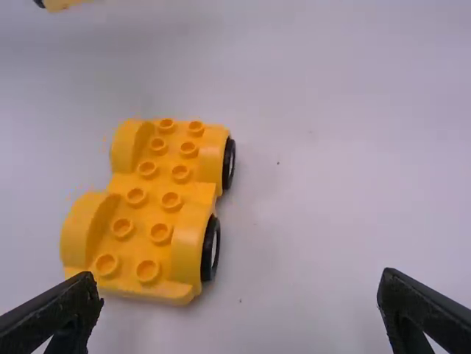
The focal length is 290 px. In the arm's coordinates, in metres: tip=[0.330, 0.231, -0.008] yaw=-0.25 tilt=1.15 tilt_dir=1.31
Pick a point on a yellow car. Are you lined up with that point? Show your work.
Yellow car: at (152, 209)
Going straight down, the gripper lands at: (237, 314)
Gap right in the image ≈ -0.037 m
Gap up in the image ≈ 0.037 m
Image right, in the arm's axes = (cos(yaw), sin(yaw)) = (cos(-0.25), sin(-0.25)) = (0.969, -0.247)
Image up, in the arm's axes = (-sin(yaw), cos(yaw)) = (0.247, 0.969)
Move = gap right × image right + gap up × image up = -0.037 × (0.969, -0.247) + 0.037 × (0.247, 0.969) = (-0.027, 0.045) m
New position = tip + move = (0.330, 0.231) + (-0.027, 0.045) = (0.303, 0.276) m
Distance to move = √((-0.027)² + 0.045²) = 0.052 m
Lined up (within 0.02 m)? 0.052 ≥ 0.02, so no
